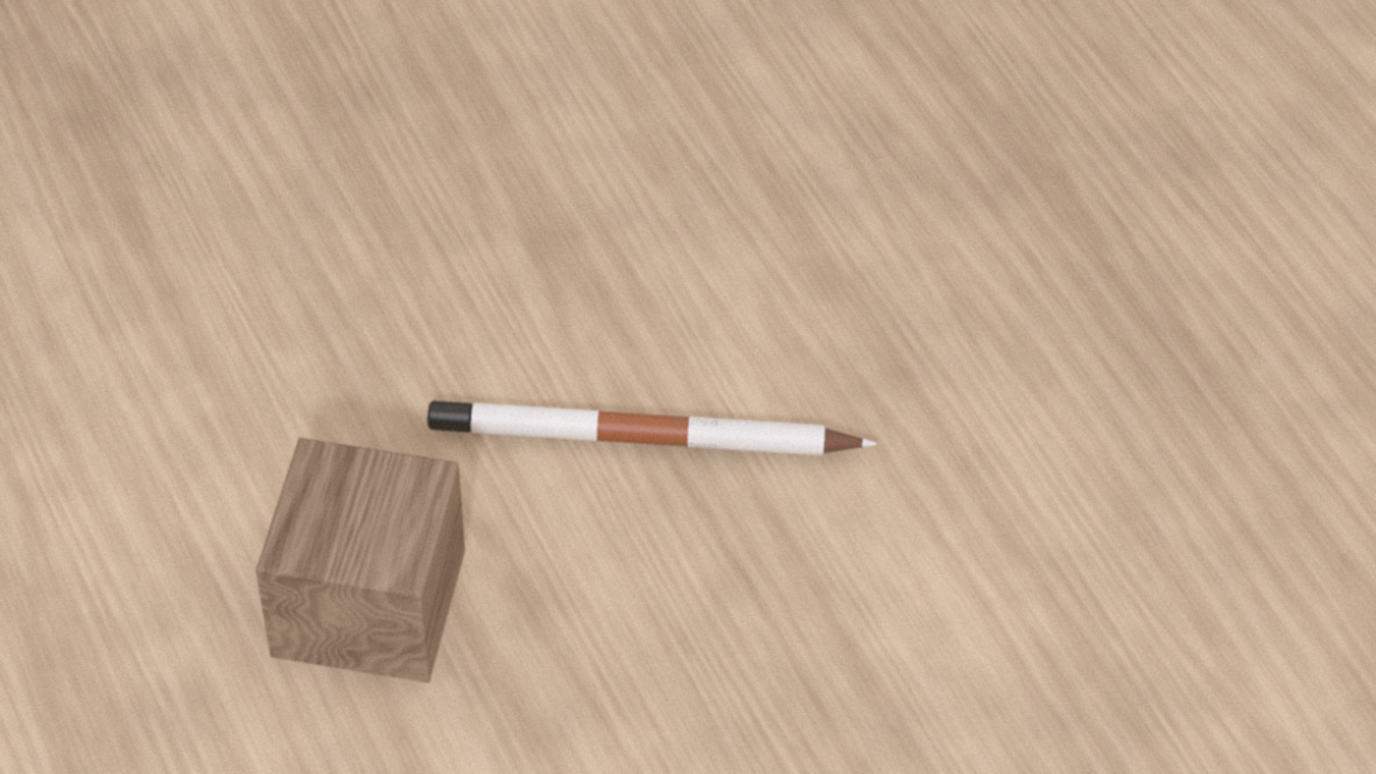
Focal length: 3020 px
how far apart the point at (560, 411) and the pen located at (639, 428)
(A) 26 mm
(B) 52 mm
-> A
Estimate depth: the pen located at (639, 428).
(A) 2087 mm
(B) 4488 mm
(C) 970 mm
(D) 9651 mm
-> C
Camera distance of the cube located at (362, 559)?
(A) 173 mm
(B) 515 mm
(C) 299 mm
(D) 888 mm
-> D
Estimate the camera's range to the point at (304, 491).
(A) 289 mm
(B) 163 mm
(C) 510 mm
(D) 903 mm
-> D
What is the depth value of the point at (287, 540)?
(A) 1415 mm
(B) 892 mm
-> B
Please give distance of the point at (304, 491) from the cube located at (362, 559).
(A) 31 mm
(B) 67 mm
-> A
distance the point at (287, 540) and the point at (487, 412)
(A) 104 mm
(B) 26 mm
(C) 52 mm
-> A
Would the point at (1300, 749) be more than 720 mm from the camera in this shot?
(A) No
(B) Yes
-> B
